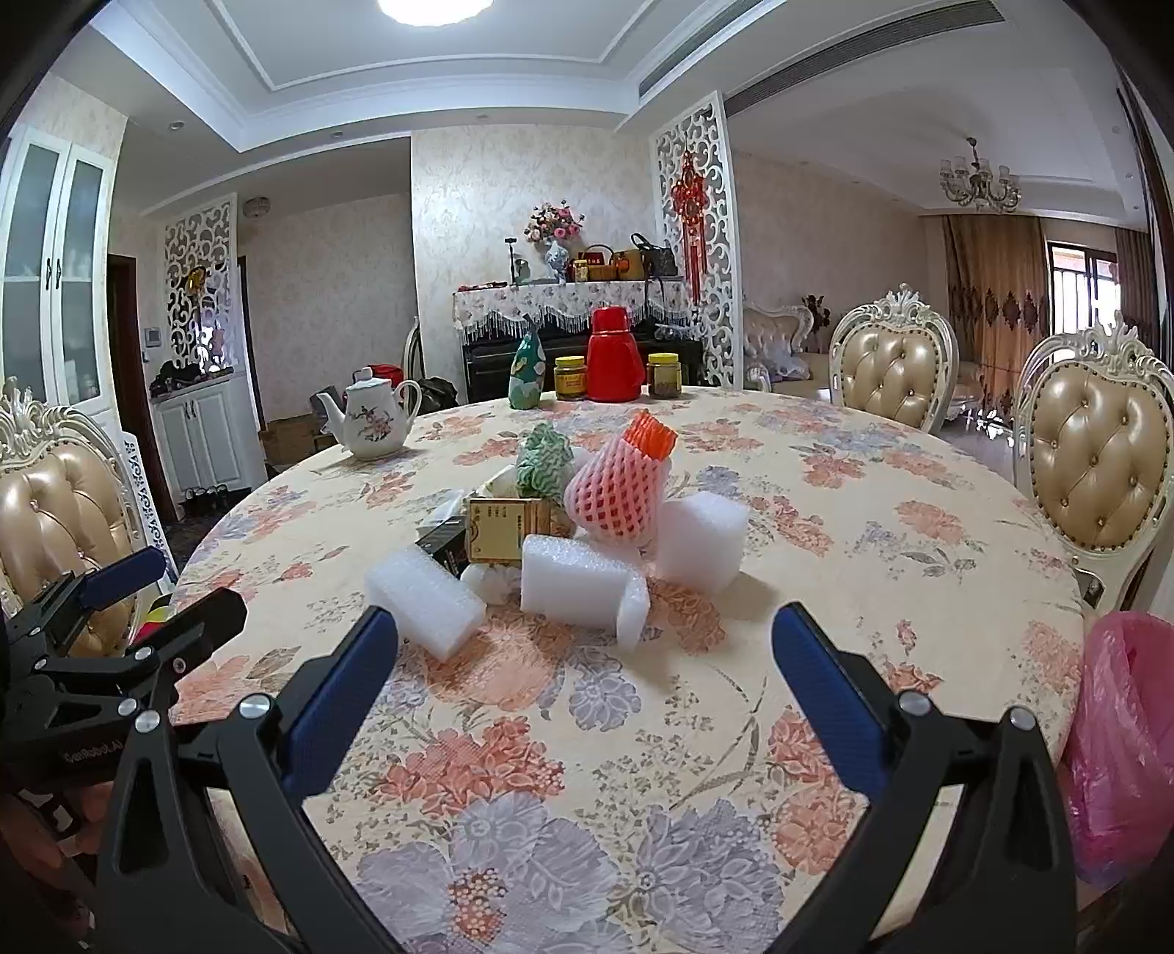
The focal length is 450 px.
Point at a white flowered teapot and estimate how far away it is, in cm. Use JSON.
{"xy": [374, 426], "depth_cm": 75.5}
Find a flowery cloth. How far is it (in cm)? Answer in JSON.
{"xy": [844, 513], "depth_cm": 46.7}
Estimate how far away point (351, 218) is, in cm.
320.8
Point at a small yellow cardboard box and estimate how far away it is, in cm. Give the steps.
Pixel: (503, 531)
Opposite edges: (466, 531), (550, 533)
Size in pixels = sqrt((550 - 466)^2 + (533 - 531)^2) = 84 px
Real size ≈ 6.9 cm
Depth = focal length * real size / size in pixels = 450 * 6.9 / 84 = 37.0 cm
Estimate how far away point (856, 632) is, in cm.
28.1
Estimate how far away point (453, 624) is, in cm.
29.0
